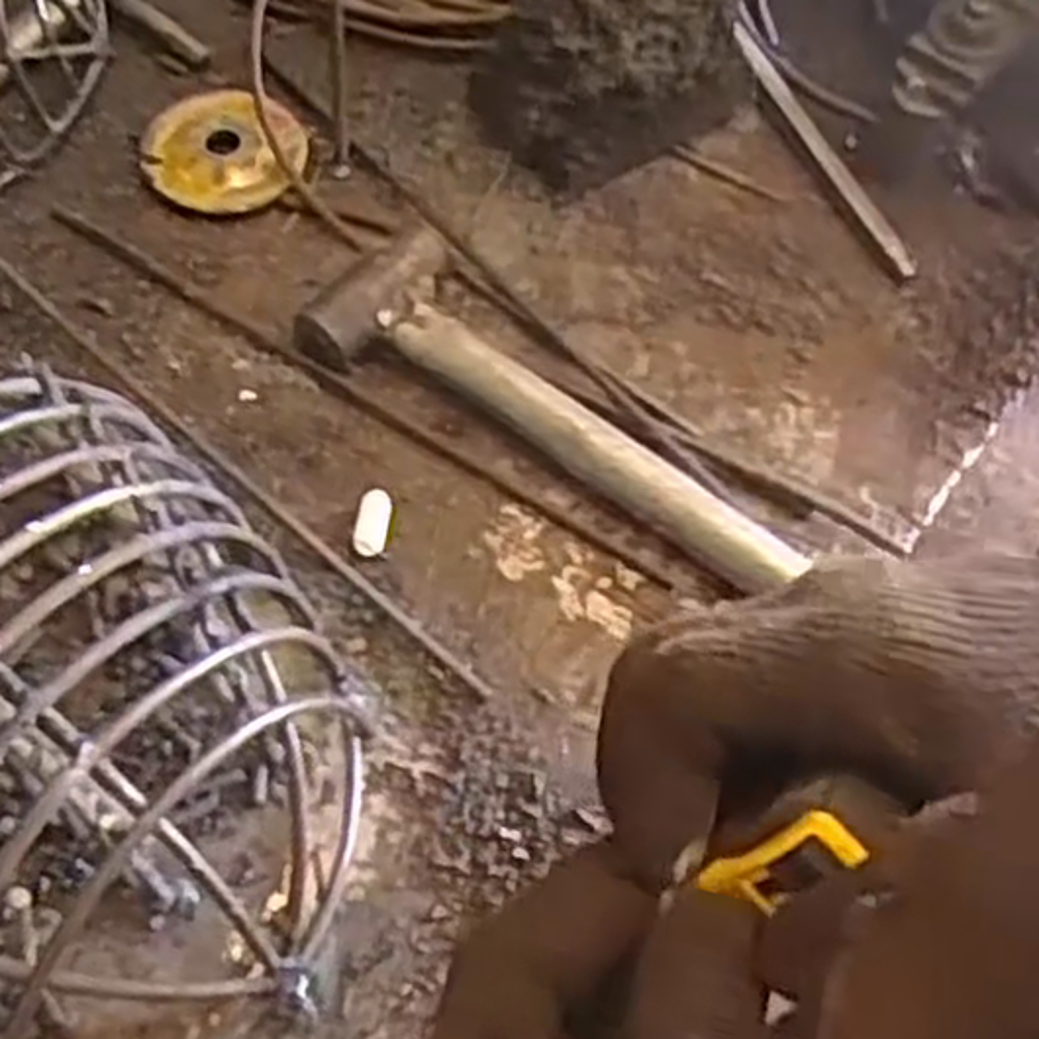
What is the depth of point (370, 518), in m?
0.516
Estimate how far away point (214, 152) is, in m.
0.610
